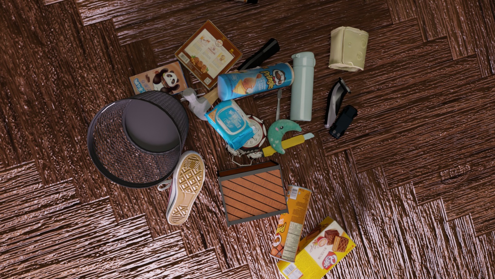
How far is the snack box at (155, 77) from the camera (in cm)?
104.3
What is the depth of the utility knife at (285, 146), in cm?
109.9
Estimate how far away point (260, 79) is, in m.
0.97
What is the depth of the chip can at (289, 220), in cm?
106.1
